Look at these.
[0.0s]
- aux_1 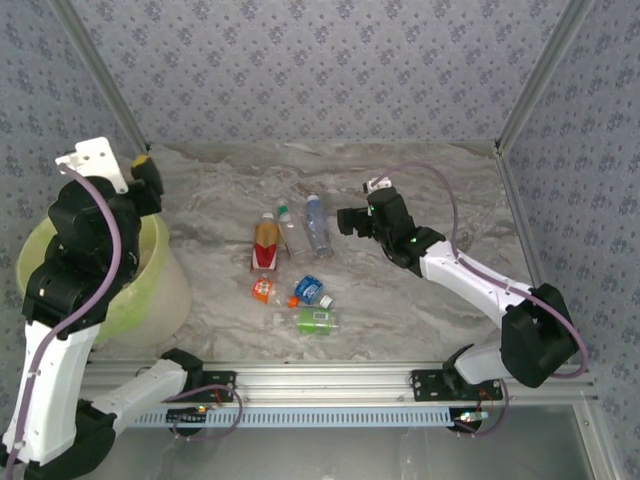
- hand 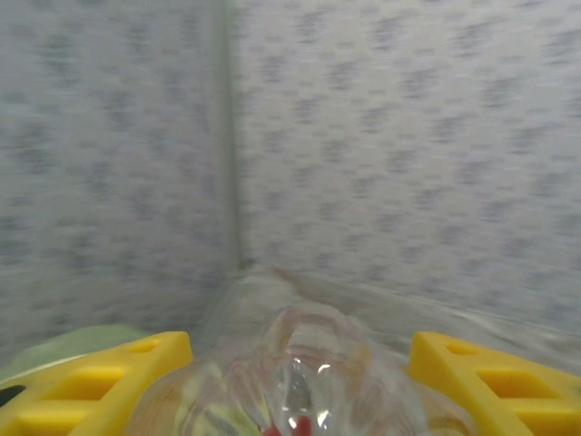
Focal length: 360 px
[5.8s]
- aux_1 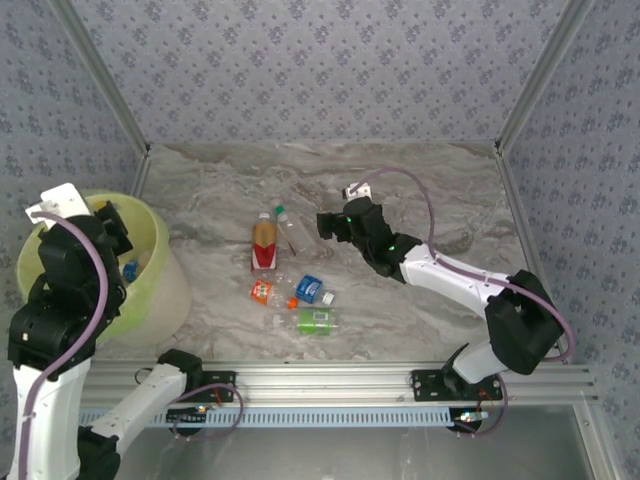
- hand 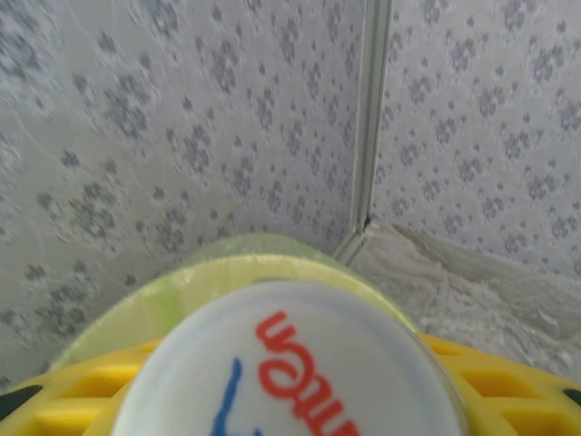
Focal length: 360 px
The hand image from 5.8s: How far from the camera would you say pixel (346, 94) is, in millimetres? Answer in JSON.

{"result_mm": 605}

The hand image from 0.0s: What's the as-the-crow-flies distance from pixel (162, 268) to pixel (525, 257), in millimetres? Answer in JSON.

{"result_mm": 629}

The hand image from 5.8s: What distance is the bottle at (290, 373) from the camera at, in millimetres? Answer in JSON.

{"result_mm": 60}

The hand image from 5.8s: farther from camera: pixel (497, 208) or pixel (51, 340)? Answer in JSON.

{"result": "pixel (497, 208)"}

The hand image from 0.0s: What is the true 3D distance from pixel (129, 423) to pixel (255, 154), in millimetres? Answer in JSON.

{"result_mm": 650}

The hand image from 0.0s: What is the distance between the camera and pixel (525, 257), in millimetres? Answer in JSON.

{"result_mm": 637}

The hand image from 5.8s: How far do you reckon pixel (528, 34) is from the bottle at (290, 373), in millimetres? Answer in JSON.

{"result_mm": 621}

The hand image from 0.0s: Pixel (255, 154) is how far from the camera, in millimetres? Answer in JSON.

{"result_mm": 691}

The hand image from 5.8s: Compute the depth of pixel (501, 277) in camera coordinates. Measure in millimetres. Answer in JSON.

{"result_mm": 661}

